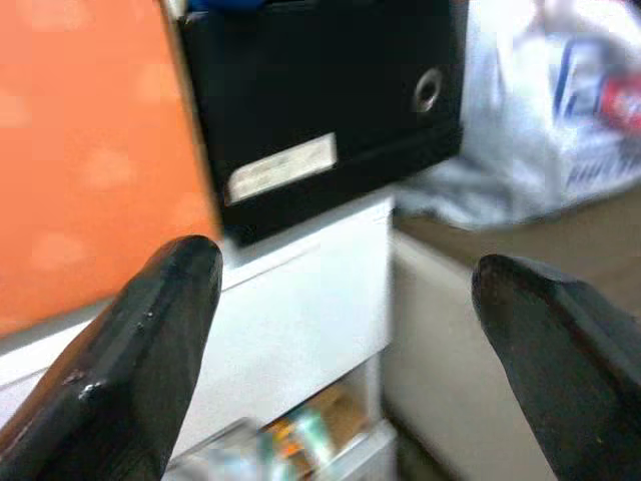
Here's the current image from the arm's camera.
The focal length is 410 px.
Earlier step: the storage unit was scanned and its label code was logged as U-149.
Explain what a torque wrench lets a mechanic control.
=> It lets a mechanic control how tightly a bolt or nut is turned.
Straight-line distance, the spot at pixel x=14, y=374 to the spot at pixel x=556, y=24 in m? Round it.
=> About 0.48 m.
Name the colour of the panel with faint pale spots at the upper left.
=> The panel is orange.
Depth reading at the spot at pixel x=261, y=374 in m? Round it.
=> About 0.37 m.
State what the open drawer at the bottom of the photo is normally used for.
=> A drawer is normally used for storing small items.
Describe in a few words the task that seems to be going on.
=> Possibly reaching towards a white drawer unit.
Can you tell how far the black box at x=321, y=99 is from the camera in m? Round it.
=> About 0.27 m.
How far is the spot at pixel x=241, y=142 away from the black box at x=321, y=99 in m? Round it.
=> About 0.06 m.
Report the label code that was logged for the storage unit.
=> The code was U-149.
